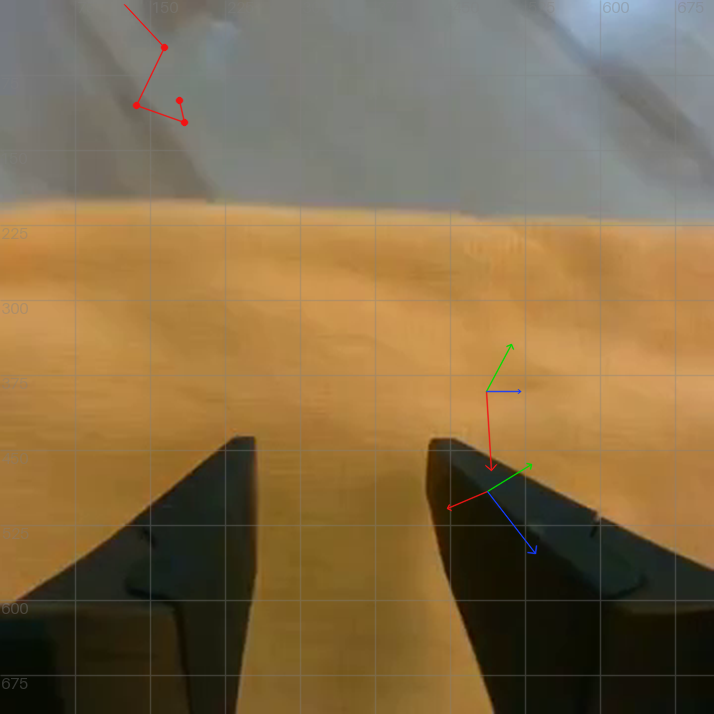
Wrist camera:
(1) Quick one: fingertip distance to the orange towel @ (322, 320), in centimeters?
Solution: 3.8
